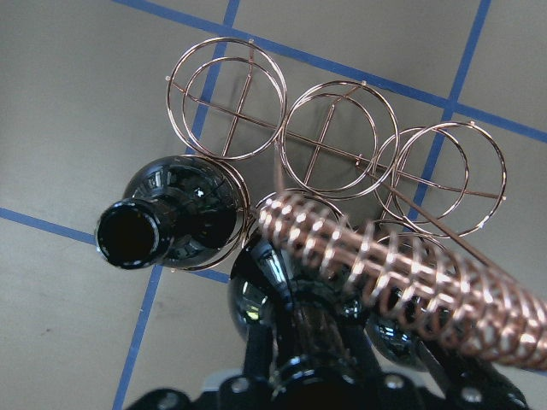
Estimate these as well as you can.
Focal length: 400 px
What distance separates the spot at pixel <488, 269> from the camera, in inches?
5.6 inches.
I want to know how far the spot at pixel <483, 343> is from the camera. Report lengths in inches.
5.4 inches.
Where along the depth axis is the spot at pixel <86, 233>, counting from the camera, in inches?
16.0 inches.
In three-dimensional space, how far apart are the spot at pixel <232, 52> and the spot at pixel <483, 343>, in inches?
13.3 inches.
How far would I have to move to get from the spot at pixel <202, 178> to the spot at pixel <428, 56> in a straight line, in inches?
11.1 inches.
Checking: how far is the spot at pixel <428, 56> from my camera right now, in inches?
15.5 inches.
Please tell me whether the spot at pixel <232, 52> or the spot at pixel <202, 178> is farther from the camera.
The spot at pixel <232, 52>.
Is the spot at pixel <322, 77> nearer than 10 inches to the camera or not? Reply YES or NO.
NO.
